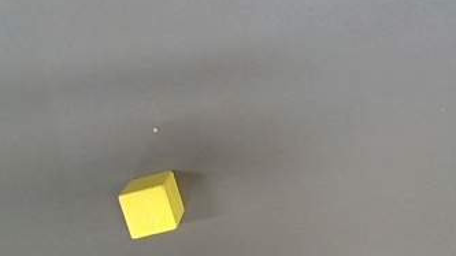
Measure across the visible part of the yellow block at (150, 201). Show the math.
Real size ≈ 5.8 cm
Opposite edges: (144, 178), (159, 232)
Size in pixels = √((159 - 144)² + (232 - 178)²) = 56 px
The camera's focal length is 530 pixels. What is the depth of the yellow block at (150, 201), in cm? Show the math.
Depth = focal length · real size / size in pixels = 530 · 5.8 / 56 = 54.9 cm
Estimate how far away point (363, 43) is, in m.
0.554
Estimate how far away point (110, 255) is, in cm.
59.7
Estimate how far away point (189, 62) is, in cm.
55.9
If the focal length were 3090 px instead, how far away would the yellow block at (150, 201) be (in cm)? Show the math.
Depth = focal length · real size / size in pixels = 3090 · 5.8 / 56 = 320.0 cm
